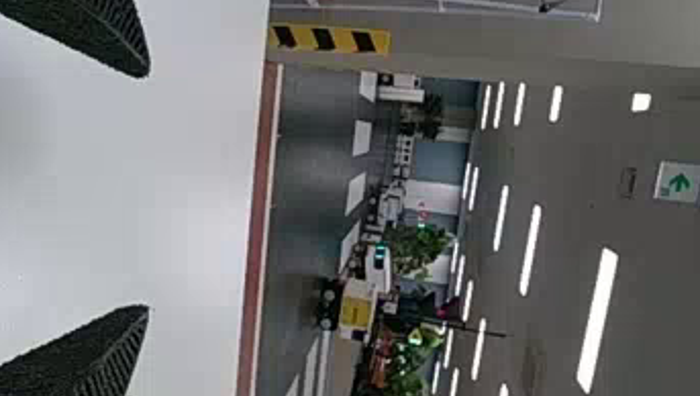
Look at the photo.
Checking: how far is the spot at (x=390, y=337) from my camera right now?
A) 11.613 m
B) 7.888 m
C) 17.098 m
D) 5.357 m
A)
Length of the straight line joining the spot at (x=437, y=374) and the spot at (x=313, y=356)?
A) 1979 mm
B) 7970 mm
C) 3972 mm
B)
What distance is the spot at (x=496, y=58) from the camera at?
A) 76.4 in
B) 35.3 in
A)
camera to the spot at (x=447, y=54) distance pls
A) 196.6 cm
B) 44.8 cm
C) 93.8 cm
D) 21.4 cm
A)
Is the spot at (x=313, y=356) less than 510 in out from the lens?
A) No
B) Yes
B)
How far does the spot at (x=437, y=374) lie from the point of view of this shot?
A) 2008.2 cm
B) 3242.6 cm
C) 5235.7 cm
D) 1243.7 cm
D)
